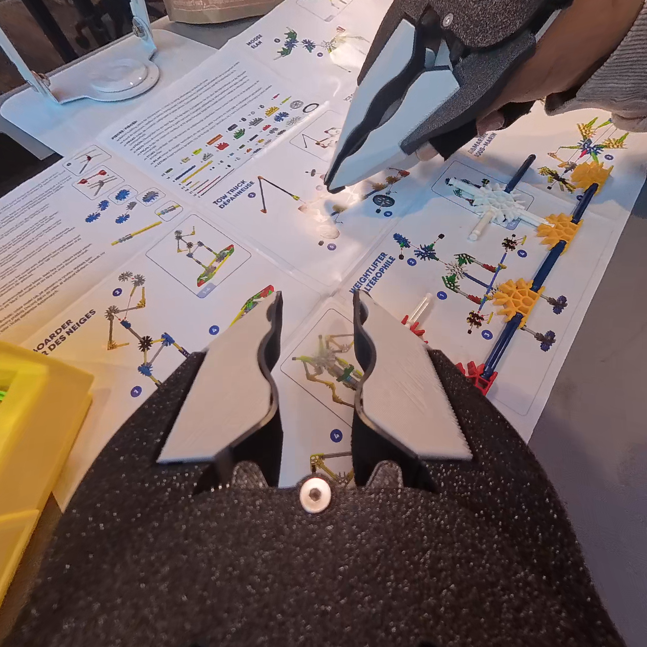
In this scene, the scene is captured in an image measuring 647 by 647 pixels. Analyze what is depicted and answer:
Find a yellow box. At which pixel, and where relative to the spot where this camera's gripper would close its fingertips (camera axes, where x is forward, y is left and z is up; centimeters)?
(35,437), offset (-3.3, 12.7, -6.5)

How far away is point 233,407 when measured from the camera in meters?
0.07

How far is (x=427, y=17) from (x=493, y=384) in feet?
0.72

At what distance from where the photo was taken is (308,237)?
0.708 ft

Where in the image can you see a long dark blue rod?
(539, 280)

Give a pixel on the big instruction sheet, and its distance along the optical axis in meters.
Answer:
[245,224], 0.222 meters

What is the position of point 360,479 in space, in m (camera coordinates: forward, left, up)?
(0.146, -0.020, -0.084)

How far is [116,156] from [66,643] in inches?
13.37

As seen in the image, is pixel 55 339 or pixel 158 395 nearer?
pixel 158 395

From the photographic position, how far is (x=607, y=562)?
5.09 inches

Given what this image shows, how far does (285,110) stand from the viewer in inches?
11.31

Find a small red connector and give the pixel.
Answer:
(414, 327)

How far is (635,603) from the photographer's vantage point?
0.405 ft

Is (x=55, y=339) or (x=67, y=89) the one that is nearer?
(x=55, y=339)

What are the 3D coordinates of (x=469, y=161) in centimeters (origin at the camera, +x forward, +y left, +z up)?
(24.7, -13.3, 14.7)

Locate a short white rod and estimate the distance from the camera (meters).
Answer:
(420, 306), 0.184 meters

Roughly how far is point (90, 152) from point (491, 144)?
38.1 centimetres

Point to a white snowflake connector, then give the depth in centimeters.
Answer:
(497,205), 22.0 centimeters

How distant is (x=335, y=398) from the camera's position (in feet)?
0.54

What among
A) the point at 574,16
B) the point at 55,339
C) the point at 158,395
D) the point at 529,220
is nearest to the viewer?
the point at 158,395

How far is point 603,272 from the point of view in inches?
7.71

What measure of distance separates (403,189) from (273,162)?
12.1cm

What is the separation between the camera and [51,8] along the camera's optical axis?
1907 mm
